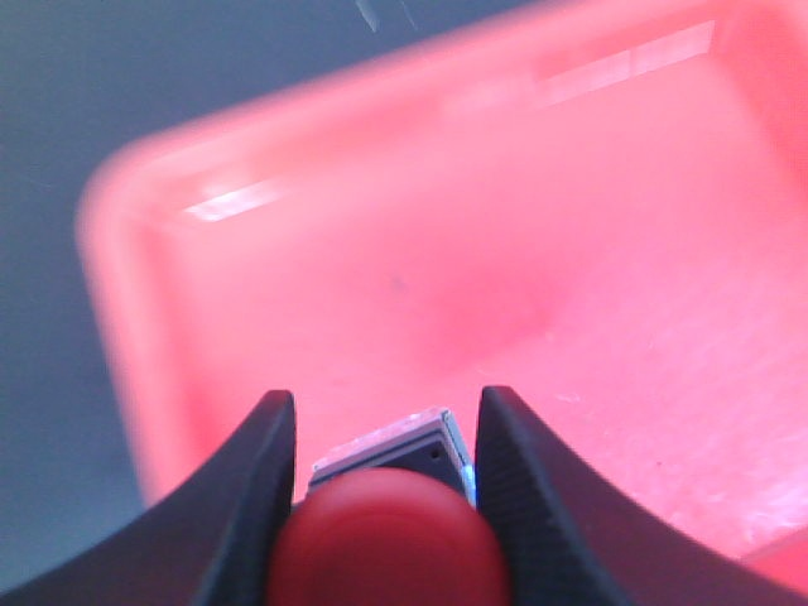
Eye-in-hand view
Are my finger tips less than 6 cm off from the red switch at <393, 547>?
Yes
